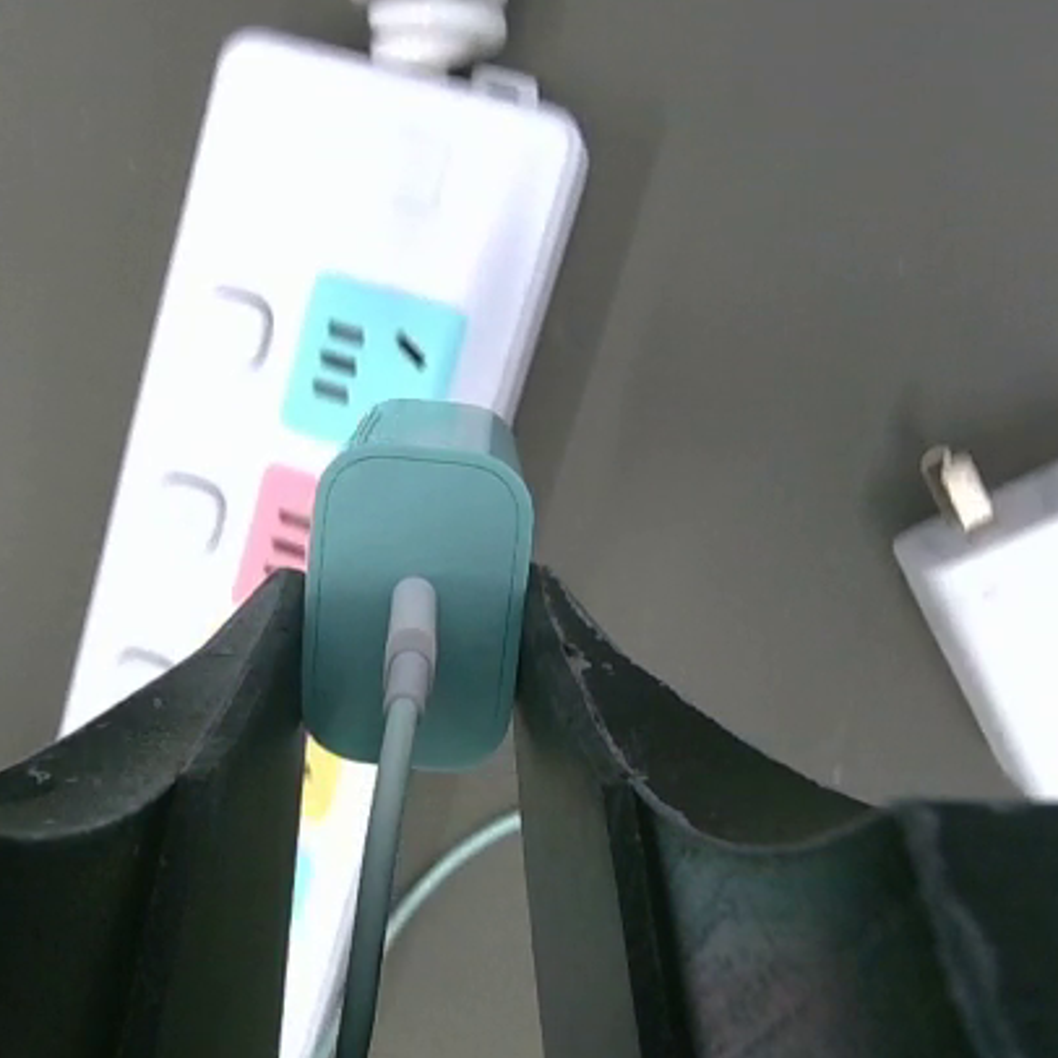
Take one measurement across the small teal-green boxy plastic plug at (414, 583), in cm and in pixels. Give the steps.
Actual size ≈ 2.7 cm
Edge pixels: (309, 572), (524, 595)
Apparent size = √((524 − 309)² + (595 − 572)²) = 216 px
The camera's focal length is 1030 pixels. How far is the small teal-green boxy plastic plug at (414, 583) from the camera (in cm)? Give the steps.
Depth = focal length × actual size / apparent size = 1030 × 2.7 / 216 = 12.9 cm
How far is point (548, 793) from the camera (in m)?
0.104
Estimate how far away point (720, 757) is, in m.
0.082
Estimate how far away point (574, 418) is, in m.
0.236
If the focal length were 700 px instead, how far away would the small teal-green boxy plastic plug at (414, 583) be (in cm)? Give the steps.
Depth = focal length × actual size / apparent size = 700 × 2.7 / 216 = 8.8 cm
